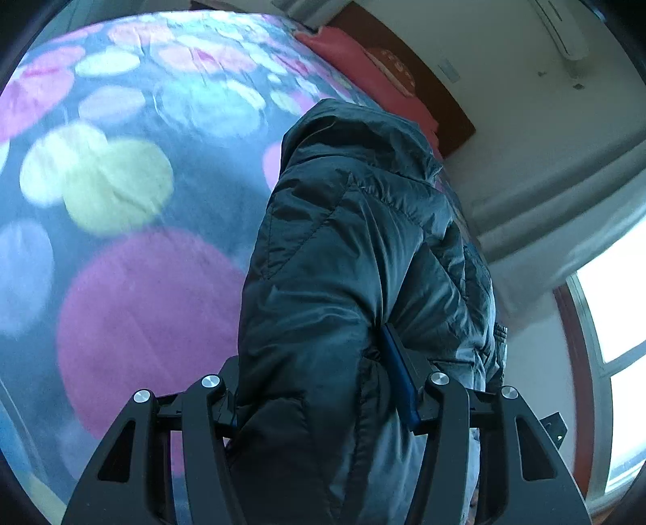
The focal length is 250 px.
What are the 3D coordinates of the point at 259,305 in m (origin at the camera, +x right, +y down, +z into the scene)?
(-0.027, 0.015, 0.099)

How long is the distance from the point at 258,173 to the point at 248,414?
237 mm

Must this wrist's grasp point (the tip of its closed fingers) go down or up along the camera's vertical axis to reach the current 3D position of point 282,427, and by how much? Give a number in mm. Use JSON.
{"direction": "down", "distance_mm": 23}

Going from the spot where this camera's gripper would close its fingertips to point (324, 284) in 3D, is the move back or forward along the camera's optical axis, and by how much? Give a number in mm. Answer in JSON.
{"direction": "back", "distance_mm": 27}

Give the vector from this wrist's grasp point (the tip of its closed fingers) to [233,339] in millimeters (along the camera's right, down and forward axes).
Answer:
(-68, 17, 39)

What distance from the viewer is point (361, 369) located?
94 mm

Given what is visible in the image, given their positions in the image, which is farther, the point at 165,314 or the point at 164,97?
the point at 164,97

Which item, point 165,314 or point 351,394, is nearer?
point 351,394

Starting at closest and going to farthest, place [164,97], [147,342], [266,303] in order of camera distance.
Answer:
[266,303], [147,342], [164,97]

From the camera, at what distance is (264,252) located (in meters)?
0.110

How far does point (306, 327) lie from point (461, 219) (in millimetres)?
1083

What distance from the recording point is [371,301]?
0.109 metres

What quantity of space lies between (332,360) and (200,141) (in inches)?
9.49

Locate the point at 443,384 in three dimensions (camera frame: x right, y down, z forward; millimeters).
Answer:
(39, 38, 68)

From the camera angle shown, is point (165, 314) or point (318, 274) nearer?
point (318, 274)

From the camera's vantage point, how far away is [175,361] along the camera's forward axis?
5.21 inches

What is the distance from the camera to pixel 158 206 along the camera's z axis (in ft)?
0.509

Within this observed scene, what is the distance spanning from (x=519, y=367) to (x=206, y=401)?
91.1cm

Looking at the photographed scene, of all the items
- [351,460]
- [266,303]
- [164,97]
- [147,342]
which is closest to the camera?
[351,460]

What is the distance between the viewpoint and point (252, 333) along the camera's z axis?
0.316ft

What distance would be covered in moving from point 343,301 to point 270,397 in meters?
0.050

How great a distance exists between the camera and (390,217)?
121mm

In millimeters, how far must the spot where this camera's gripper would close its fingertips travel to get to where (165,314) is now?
107

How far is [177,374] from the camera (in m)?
0.129

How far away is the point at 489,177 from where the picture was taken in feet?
3.521

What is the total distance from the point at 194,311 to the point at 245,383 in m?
0.091

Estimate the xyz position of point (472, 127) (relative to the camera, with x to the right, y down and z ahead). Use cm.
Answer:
(102.4, -98.8, 128.1)
